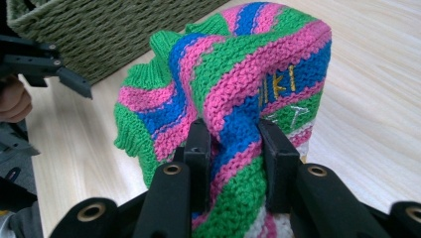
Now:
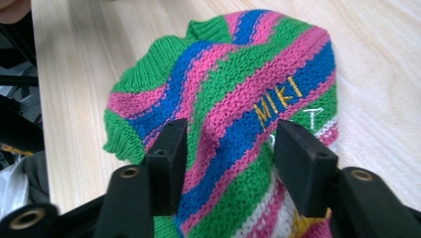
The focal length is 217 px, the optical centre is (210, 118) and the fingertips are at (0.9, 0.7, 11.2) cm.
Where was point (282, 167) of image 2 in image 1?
[175, 195]
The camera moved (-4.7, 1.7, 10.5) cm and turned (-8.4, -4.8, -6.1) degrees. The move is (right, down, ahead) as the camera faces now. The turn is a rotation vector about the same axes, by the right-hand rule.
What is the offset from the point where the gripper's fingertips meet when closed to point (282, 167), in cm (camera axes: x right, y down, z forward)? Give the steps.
Same point in image 1: (175, 195)
Lens distortion: small
With the camera's turn undone = (175, 195) rotated by (8.4, 4.8, 6.1) degrees = (188, 157)
Parallax in x = 188 - 282 = -94 px
Pixels from centre = 188 - 210 = -22 px
Depth = (focal length * move right - pixels from centre * move ahead) / parallax = (217 * (-4.7) - (-22) * 10.5) / (-94) = (-1019.9 - (-231)) / (-94) = -788.9 / (-94) = 8.4 cm
Right of the camera = (x - centre x) * depth / focal length = (282 - 210) * 8.4 / 217 = 2.8 cm
Down from the camera = (y - centre y) * depth / focal length = (167 - 118) * 8.4 / 217 = 1.9 cm
From the fingertips = (right, down, depth) - fingertips = (2.8, 1.9, 8.4) - (0.9, 0.7, 11.2) = (1.9, 1.2, -2.8) cm
Between the fingers? maybe
